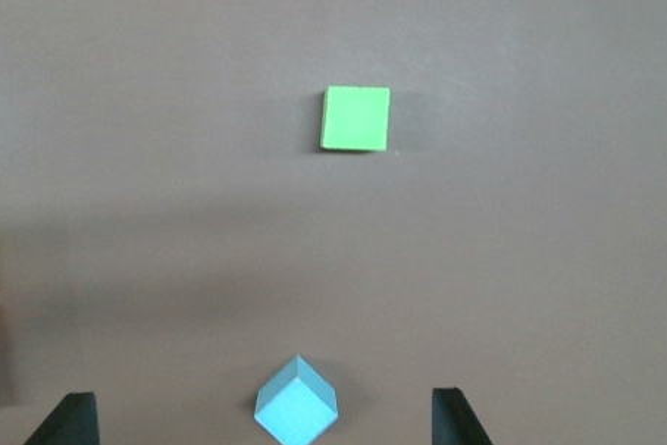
Q: Along the approach direction, how far must the gripper still advance to reach the light blue cube at (x=296, y=407)?
A: ~0.380 m.
Q: Work out how far left or right the light blue cube at (x=296, y=407) is from the claw.
A: 0.006 m to the right.
Q: Which vertical adjustment, up or down in the camera picture, aims the jaws straight at the light blue cube at (x=296, y=407)?
A: Down.
